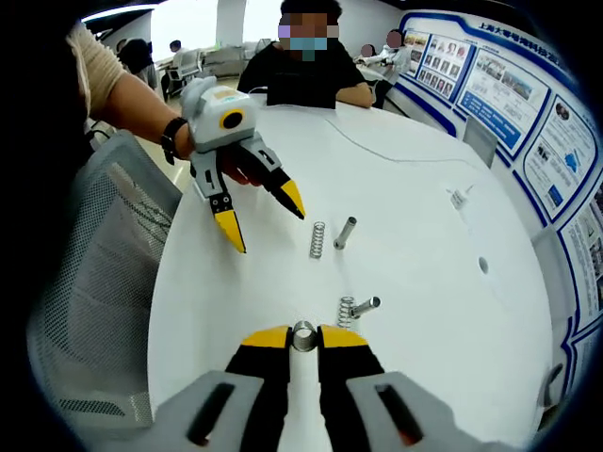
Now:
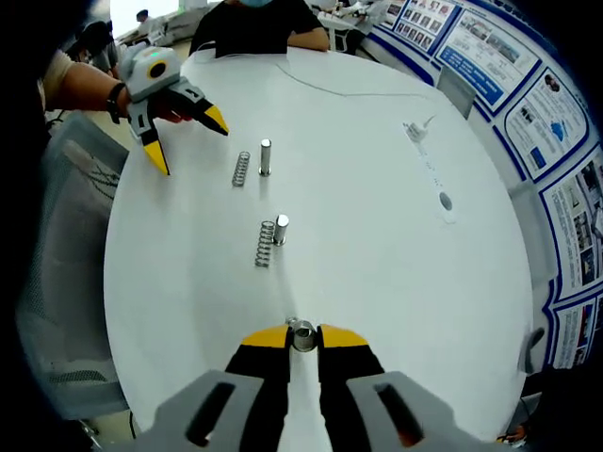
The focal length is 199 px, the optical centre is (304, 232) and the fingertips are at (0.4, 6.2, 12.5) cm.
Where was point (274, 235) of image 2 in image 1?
[353, 311]
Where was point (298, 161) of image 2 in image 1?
[368, 235]
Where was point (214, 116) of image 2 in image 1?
[291, 193]
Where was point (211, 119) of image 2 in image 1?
[287, 196]
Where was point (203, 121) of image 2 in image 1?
[275, 194]
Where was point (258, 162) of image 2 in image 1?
[332, 234]
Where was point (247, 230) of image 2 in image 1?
[326, 304]
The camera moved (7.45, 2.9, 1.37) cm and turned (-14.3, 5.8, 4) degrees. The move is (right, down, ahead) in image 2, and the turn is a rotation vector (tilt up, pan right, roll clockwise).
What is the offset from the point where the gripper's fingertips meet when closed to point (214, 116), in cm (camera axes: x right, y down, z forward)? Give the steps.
Same point in image 1: (291, 193)
Lens distortion: too large to triangulate
Estimated depth ≈ 20.6 cm
Right of the camera ≈ -11.7 cm
Down from the camera ≈ -15.1 cm
From the fingertips = (right, down, depth) - fingertips = (-11.7, -15.1, 20.6) - (0.4, 6.2, 12.5) = (-12.1, -21.3, 8.1) cm
Would the fingertips close on that exact spot? no
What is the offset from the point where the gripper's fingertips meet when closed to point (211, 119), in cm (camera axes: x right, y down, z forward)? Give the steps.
Same point in image 1: (287, 196)
Lens distortion: too large to triangulate
Estimated depth ≈ 20.5 cm
Right of the camera ≈ -12.0 cm
Down from the camera ≈ -14.6 cm
From the fingertips = (right, down, depth) - fingertips = (-12.0, -14.6, 20.5) - (0.4, 6.2, 12.5) = (-12.4, -20.8, 8.0) cm
Would the fingertips close on that exact spot? no
